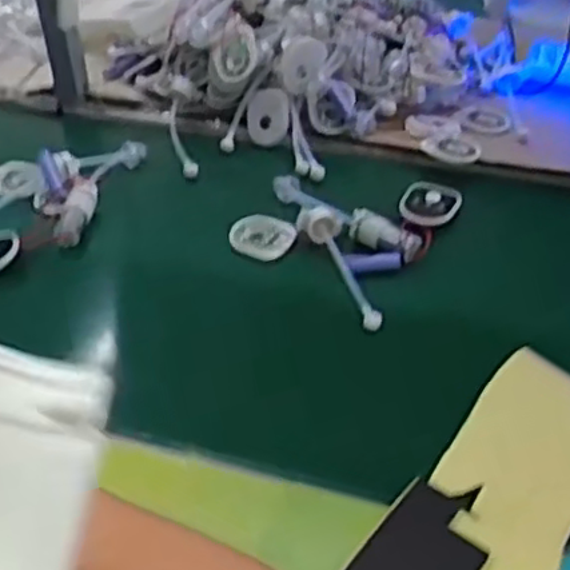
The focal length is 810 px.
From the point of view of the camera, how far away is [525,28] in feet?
4.086

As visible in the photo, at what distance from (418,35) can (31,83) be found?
0.479 meters

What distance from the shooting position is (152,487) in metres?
0.550

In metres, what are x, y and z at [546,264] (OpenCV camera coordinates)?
(0.322, -0.025, 1.005)

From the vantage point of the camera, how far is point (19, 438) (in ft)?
0.745

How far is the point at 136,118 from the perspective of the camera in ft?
3.109

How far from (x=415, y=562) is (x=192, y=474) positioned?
15.7cm

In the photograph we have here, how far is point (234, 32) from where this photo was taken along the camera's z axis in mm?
891

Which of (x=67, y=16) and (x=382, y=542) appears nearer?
(x=382, y=542)

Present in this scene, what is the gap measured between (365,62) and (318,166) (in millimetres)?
136

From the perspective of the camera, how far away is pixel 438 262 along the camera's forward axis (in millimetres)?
1152

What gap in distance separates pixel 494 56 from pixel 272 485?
775mm

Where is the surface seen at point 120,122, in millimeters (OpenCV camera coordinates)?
(-193, -191, 954)

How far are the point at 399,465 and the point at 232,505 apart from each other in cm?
18.6

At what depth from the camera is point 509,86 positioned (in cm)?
100.7

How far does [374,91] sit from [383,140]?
55 millimetres

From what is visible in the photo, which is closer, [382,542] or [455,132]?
[382,542]

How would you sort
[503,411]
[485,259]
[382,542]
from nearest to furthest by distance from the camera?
[382,542] → [503,411] → [485,259]

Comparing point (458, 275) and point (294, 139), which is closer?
point (294, 139)

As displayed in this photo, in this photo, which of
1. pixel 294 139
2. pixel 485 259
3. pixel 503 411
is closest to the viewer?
pixel 503 411

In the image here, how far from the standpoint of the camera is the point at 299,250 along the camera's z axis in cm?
76.6

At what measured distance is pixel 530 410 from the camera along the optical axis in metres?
0.537

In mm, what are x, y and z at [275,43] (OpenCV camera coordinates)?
(-10, -265, 894)
